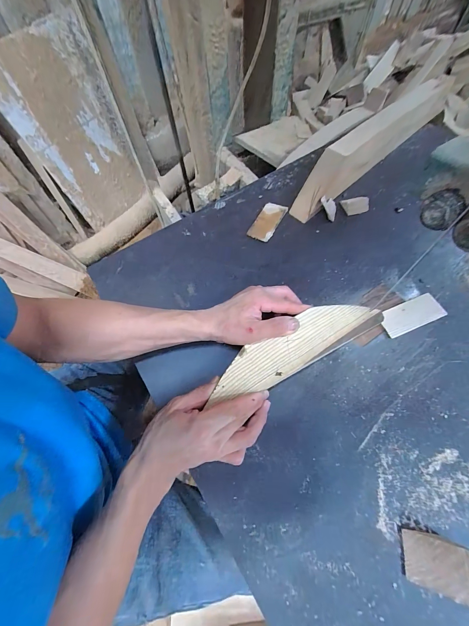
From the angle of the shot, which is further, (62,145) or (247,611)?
(62,145)

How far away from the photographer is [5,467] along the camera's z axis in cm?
17.8

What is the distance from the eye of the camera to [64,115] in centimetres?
112.3

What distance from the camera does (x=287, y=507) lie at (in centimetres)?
29.0

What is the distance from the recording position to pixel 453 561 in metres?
0.240

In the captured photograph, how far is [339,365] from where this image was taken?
35.8 centimetres

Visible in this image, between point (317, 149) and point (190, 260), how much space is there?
38.8 centimetres

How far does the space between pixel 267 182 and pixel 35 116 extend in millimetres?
1179

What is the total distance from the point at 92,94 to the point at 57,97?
0.146 meters

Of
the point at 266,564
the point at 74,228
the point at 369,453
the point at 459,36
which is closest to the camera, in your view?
the point at 266,564

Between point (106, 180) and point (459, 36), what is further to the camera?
point (106, 180)

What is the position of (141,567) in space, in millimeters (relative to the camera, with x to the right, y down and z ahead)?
(-124, 338, 342)

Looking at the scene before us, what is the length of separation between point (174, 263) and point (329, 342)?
28.9 cm

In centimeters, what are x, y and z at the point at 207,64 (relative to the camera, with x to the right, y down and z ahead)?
(-6.0, -54.1, 56.3)

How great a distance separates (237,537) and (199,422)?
13.7 cm

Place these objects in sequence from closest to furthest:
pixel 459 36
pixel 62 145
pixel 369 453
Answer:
pixel 369 453 < pixel 459 36 < pixel 62 145

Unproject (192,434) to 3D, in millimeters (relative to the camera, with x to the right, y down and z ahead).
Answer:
(-43, 123, 262)

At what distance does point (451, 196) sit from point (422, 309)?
0.228 meters

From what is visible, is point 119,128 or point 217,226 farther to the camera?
point 119,128

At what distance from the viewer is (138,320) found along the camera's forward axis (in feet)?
1.055

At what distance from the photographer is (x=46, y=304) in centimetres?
30.4

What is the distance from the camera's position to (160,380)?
1.214ft

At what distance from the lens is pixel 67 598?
0.227 meters
